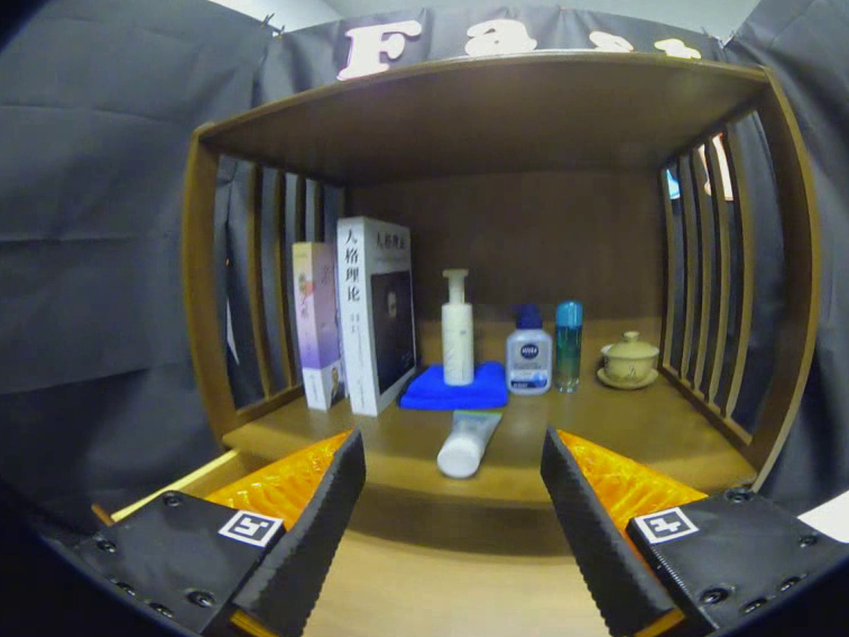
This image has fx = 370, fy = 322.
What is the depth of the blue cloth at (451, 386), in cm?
47.7
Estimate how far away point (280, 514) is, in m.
0.075
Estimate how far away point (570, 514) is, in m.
0.095
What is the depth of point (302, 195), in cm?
47.7
